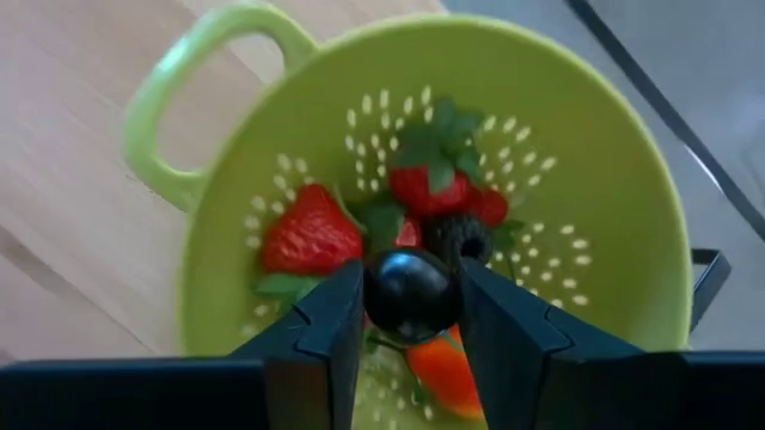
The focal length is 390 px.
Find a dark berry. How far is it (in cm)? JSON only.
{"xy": [412, 299], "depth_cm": 9.3}
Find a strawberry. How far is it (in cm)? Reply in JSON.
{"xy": [312, 243], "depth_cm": 12.1}
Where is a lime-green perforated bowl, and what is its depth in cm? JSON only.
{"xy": [599, 257], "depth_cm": 14.5}
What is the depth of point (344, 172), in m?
0.142
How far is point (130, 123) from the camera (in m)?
0.083
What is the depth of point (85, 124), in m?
0.147
